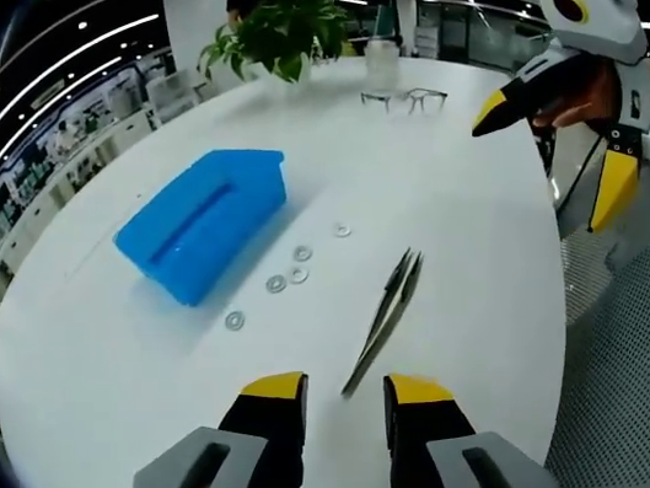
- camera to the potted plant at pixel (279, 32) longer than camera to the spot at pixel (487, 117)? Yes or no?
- Yes.
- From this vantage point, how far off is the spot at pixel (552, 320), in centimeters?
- 13.5cm.
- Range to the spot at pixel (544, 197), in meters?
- 0.227m.
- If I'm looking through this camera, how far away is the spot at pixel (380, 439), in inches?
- 4.5in.
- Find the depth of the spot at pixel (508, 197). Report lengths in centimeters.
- 23.5cm.
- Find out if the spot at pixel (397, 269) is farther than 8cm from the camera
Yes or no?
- Yes.
